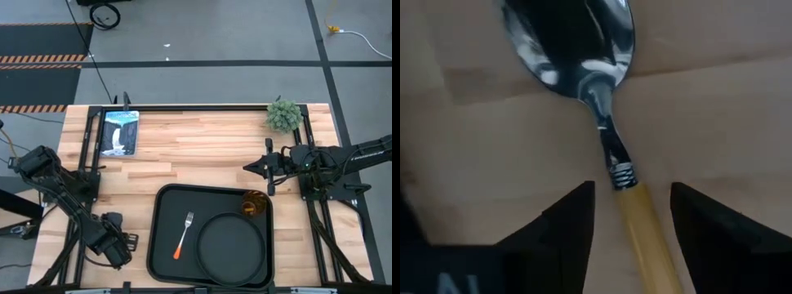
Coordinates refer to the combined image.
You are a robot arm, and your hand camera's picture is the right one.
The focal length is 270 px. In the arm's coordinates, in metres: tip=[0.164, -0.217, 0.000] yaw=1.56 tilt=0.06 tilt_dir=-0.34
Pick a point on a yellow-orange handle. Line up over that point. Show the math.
Yellow-orange handle: at (647, 244)
Spot straight below the gripper: (635, 185)
Error right in the image ~ 0.006 m
Error up in the image ~ -0.030 m
Image right, in the arm's axes = (cos(yaw), sin(yaw)) = (cos(1.56), sin(1.56)) = (0.011, 1.000)
Image up, in the arm's axes = (-sin(yaw), cos(yaw)) = (-1.000, 0.011)
Move = error right * image right + error up * image up = 0.006 * (0.011, 1.000) + (-0.030) * (-1.000, 0.011) = (0.030, 0.006) m
New position = tip + move = (0.164, -0.217) + (0.030, 0.006) = (0.194, -0.211) m
Length of the move = sqrt(0.030**2 + 0.006**2) = 0.031 m
Lined up to begin with (within 0.02 m)? 0.031 >= 0.02, so no
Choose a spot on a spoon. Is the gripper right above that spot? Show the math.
Spoon: at (593, 73)
Spot straight below the gripper: (635, 185)
Error right in the image ~ -0.018 m
Error up in the image ~ 0.048 m
Image right, in the arm's axes = (cos(yaw), sin(yaw)) = (cos(1.56), sin(1.56)) = (0.011, 1.000)
Image up, in the arm's axes = (-sin(yaw), cos(yaw)) = (-1.000, 0.011)
Move = error right * image right + error up * image up = -0.018 * (0.011, 1.000) + 0.048 * (-1.000, 0.011) = (-0.048, -0.017) m
New position = tip + move = (0.164, -0.217) + (-0.048, -0.017) = (0.116, -0.234) m
Length of the move = sqrt((-0.048)**2 + (-0.017)**2) = 0.051 m
Lined up (within 0.02 m)? 0.051 >= 0.02, so no
